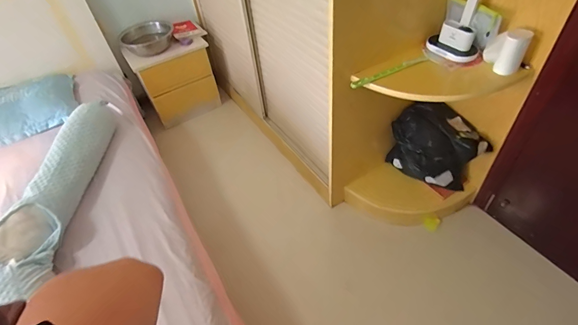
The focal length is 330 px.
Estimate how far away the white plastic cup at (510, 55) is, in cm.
107.8
